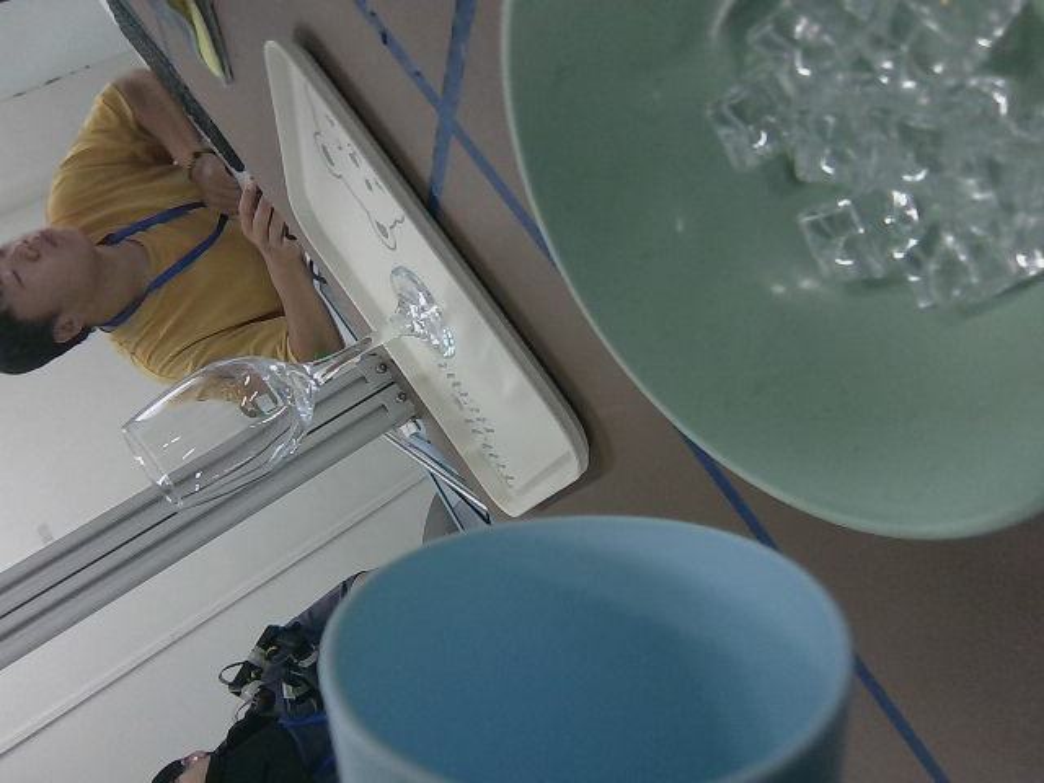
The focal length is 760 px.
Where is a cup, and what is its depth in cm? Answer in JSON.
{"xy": [465, 661], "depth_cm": 15.4}
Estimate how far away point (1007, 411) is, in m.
0.152
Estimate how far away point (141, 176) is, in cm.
143.5
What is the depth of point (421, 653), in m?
0.149
